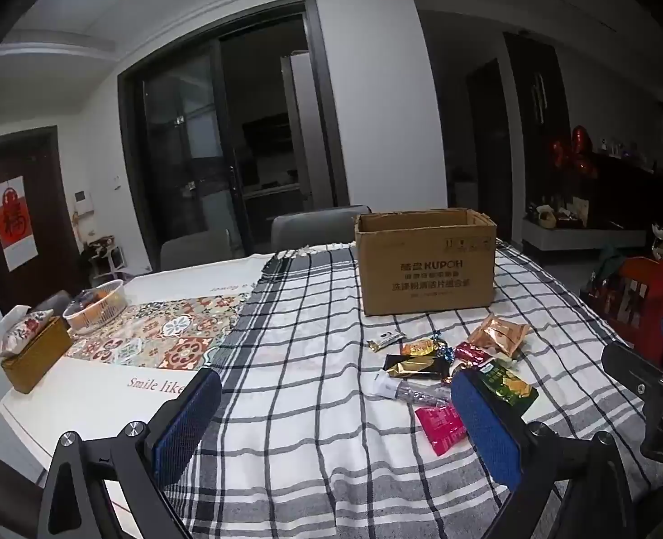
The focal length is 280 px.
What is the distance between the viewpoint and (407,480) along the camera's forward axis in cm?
20.0

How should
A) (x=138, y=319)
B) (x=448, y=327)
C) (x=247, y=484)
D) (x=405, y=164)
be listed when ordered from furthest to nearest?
(x=405, y=164) → (x=138, y=319) → (x=448, y=327) → (x=247, y=484)

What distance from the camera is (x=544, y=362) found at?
28.9 centimetres

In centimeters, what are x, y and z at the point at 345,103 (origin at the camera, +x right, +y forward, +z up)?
(7.3, 140.1, 95.9)

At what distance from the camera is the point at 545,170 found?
1979 millimetres

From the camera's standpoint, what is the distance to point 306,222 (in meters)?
0.986

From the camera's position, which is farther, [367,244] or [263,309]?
[263,309]

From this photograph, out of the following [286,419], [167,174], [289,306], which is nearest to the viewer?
[286,419]

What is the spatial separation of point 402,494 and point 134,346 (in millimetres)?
607

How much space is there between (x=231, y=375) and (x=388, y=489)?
0.286 metres

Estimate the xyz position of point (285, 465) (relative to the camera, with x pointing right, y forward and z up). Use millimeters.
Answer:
(-49, 236, -203)

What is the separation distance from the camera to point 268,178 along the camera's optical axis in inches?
146.75

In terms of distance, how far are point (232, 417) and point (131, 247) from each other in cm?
216.4

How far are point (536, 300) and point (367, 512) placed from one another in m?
0.471

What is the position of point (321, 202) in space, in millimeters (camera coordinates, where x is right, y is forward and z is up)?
(-66, 1800, 440)

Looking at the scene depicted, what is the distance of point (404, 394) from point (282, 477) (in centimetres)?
16.7

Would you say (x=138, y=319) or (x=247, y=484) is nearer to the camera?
(x=247, y=484)

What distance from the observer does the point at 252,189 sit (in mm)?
3835

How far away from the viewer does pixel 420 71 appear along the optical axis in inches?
50.14

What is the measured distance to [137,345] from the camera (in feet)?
1.663

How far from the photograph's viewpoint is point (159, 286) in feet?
2.815

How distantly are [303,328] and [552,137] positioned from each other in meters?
2.920
